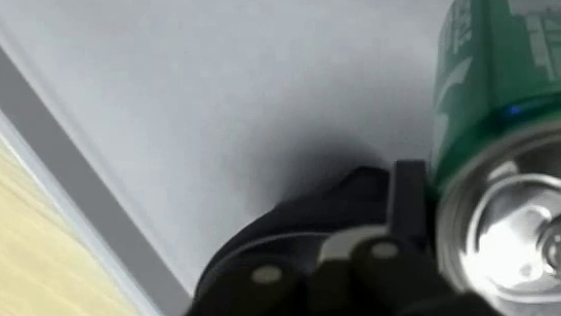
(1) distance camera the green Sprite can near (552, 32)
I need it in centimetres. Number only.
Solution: 15.1
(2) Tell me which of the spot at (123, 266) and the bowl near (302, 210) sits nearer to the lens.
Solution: bowl near (302, 210)
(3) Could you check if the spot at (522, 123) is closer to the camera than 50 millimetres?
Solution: no
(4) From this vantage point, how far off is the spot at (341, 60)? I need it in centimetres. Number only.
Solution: 31.0
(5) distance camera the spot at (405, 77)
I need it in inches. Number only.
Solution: 12.1
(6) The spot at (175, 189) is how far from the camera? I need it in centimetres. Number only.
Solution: 37.7
